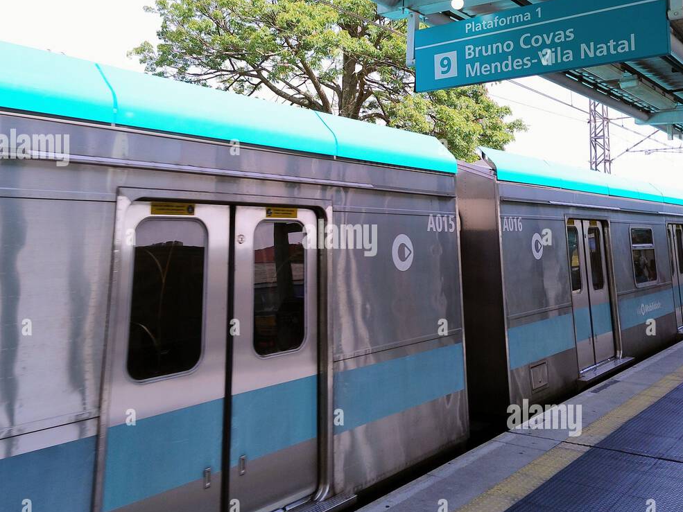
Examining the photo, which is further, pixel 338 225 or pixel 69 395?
pixel 338 225

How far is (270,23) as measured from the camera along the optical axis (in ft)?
50.5

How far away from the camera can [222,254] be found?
334 centimetres

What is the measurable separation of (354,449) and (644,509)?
2.04 meters

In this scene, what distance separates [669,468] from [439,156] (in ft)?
10.7

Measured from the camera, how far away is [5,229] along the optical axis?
2448 mm

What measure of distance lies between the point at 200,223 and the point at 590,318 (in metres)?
6.13

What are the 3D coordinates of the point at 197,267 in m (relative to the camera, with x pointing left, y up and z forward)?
(0.84, -0.07, 3.23)

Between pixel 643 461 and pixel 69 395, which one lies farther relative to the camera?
pixel 643 461

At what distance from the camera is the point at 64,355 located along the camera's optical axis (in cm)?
260

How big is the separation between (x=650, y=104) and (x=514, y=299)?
7.74 m

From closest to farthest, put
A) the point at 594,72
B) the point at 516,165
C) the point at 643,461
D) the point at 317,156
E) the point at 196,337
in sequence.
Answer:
the point at 196,337, the point at 317,156, the point at 643,461, the point at 516,165, the point at 594,72

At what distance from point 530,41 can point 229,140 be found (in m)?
3.32

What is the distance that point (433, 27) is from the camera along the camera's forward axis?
5805 mm

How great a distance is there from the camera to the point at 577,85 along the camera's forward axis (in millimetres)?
9434

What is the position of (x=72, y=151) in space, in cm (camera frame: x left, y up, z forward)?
(129, 50, 266)

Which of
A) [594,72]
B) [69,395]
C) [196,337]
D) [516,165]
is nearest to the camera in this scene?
[69,395]

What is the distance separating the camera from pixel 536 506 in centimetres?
388

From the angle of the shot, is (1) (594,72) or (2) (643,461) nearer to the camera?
(2) (643,461)

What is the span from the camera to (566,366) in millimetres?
6881

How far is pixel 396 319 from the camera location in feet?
14.8

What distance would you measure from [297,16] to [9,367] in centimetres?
1378

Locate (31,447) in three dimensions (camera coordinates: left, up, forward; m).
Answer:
(1.39, -0.86, 2.46)
